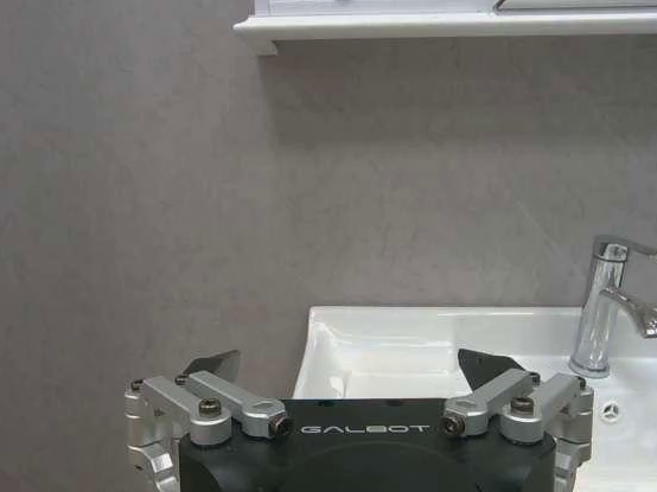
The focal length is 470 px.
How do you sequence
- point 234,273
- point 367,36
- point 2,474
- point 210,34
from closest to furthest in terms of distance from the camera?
1. point 367,36
2. point 210,34
3. point 234,273
4. point 2,474

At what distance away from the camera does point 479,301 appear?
70.1cm

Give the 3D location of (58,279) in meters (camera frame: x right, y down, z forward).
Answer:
(-0.425, 0.052, 0.725)

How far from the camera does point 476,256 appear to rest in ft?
2.25

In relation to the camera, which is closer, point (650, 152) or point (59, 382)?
point (650, 152)

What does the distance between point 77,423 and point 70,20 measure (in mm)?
635

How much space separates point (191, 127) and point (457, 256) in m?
0.43

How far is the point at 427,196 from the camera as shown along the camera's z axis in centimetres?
67.1

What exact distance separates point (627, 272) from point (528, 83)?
0.31 metres

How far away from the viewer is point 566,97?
2.082ft

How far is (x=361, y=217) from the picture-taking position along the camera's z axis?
682mm

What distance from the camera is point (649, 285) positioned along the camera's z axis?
0.69 meters

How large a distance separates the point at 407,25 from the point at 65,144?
1.672ft

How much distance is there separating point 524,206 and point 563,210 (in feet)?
0.18

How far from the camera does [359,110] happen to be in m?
0.65

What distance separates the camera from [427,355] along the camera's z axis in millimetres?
655

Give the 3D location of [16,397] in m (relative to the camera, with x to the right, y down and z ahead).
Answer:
(-0.529, 0.257, 0.774)

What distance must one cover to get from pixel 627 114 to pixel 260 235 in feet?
1.77

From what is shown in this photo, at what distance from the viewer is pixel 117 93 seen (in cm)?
66.2

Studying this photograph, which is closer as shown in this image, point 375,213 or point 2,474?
point 375,213

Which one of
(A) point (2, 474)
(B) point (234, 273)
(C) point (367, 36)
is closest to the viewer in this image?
(C) point (367, 36)

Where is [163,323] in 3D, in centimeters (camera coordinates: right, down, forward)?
(-26.2, 12.2, 73.3)

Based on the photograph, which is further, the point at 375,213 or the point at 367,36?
the point at 375,213
